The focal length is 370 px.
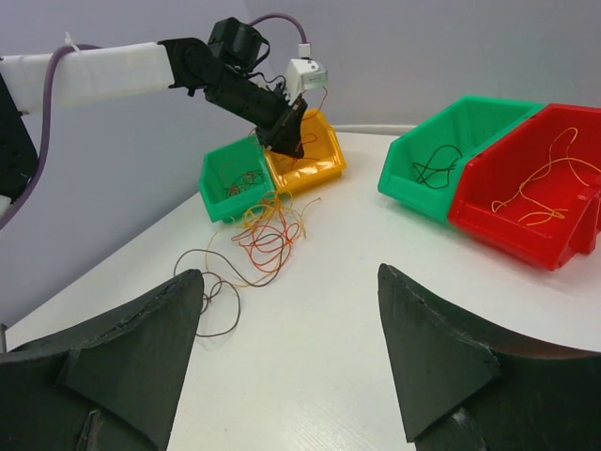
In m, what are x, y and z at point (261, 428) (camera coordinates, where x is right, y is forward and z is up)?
(-0.036, 0.328, -0.178)

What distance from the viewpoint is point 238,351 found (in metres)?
0.409

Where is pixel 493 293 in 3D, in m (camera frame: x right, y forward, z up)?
(0.182, 0.350, -0.062)

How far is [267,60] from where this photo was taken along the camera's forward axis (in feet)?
2.863

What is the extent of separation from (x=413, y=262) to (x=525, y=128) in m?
0.192

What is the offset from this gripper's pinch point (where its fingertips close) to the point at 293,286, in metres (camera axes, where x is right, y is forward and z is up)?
(-0.006, 0.311, -0.052)

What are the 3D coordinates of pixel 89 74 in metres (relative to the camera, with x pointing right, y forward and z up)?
(-0.235, 0.406, 0.170)

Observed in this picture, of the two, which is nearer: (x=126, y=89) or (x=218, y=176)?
(x=126, y=89)

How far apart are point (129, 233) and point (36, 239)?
0.158 m

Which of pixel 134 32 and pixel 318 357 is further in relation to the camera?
pixel 134 32

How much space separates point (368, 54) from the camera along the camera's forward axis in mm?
670

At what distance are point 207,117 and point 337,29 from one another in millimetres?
327

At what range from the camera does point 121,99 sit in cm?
69.2

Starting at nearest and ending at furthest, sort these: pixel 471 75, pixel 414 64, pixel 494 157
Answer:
1. pixel 494 157
2. pixel 471 75
3. pixel 414 64

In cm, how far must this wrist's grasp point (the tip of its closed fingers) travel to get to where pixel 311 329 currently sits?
26.3

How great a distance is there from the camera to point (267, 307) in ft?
1.466

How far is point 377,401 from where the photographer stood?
0.310 metres

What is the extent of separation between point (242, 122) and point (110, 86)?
460 millimetres

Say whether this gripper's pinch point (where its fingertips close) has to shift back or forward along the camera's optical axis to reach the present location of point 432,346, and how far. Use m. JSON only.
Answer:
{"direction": "back", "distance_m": 0.061}

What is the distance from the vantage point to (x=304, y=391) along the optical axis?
0.341m

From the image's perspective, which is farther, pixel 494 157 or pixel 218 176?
pixel 218 176

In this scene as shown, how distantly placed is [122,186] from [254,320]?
46.2 cm

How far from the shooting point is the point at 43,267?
26.69 inches

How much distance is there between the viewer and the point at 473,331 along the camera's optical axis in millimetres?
82

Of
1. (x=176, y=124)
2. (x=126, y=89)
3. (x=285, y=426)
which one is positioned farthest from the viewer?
(x=176, y=124)

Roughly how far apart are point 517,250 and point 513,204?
0.327 feet

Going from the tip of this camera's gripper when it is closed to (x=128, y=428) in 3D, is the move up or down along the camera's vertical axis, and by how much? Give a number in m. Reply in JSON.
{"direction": "down", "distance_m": 0.027}
